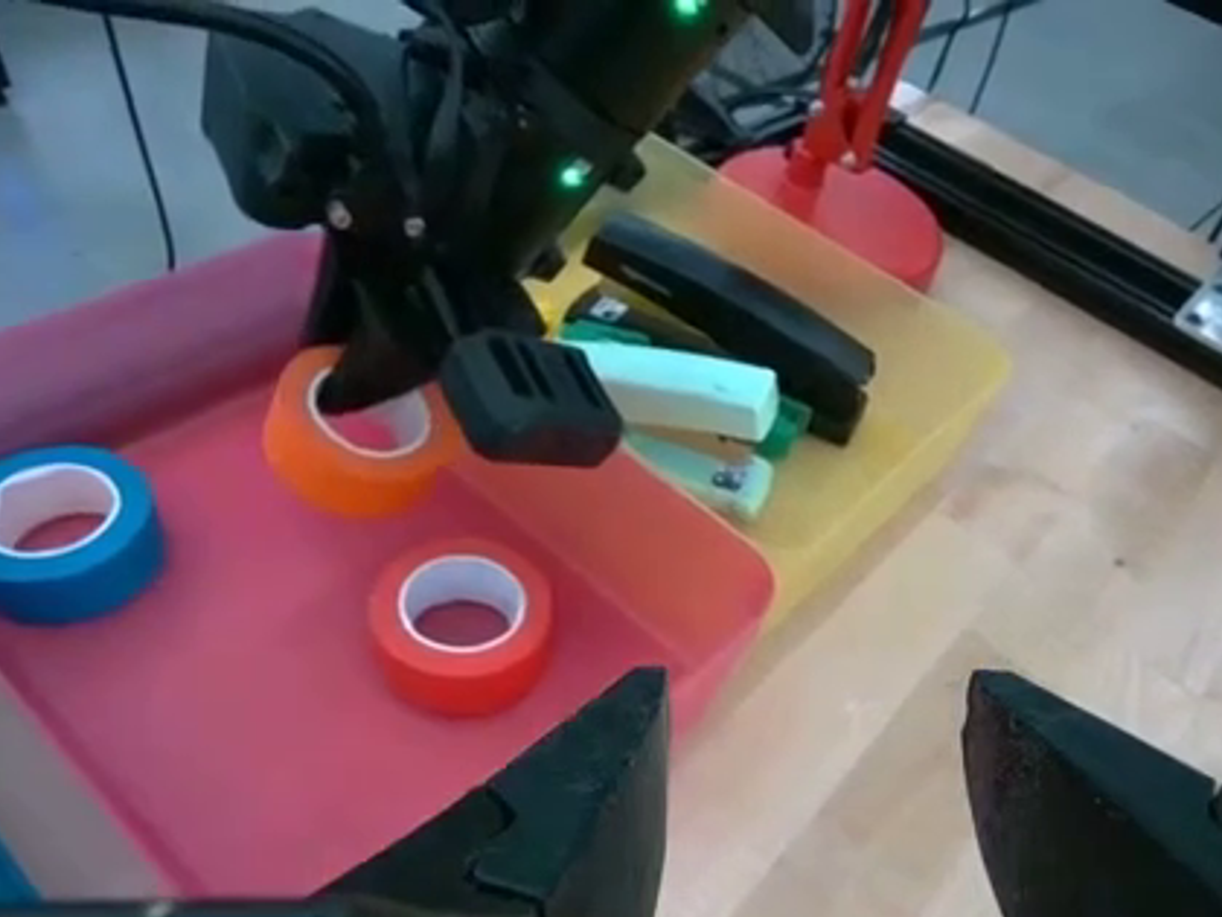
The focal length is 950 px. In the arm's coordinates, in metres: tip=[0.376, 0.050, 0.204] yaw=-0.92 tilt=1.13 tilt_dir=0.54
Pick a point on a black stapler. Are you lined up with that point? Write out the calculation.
Black stapler: at (731, 292)
Where the gripper would land if lowered vertically: below the image
Error right in the image ≈ 0.026 m
Error up in the image ≈ 0.322 m
Image right, in the arm's axes = (cos(yaw), sin(yaw)) = (cos(-0.92), sin(-0.92)) = (0.606, -0.796)
Image up, in the arm's axes = (-sin(yaw), cos(yaw)) = (0.796, 0.606)
Move = error right × image right + error up × image up = 0.026 × (0.606, -0.796) + 0.322 × (0.796, 0.606) = (0.272, 0.174) m
New position = tip + move = (0.376, 0.050) + (0.272, 0.174) = (0.648, 0.224) m
Distance to move = √(0.272² + 0.174²) = 0.323 m
Lined up (within 0.02 m)? 0.323 ≥ 0.02, so no
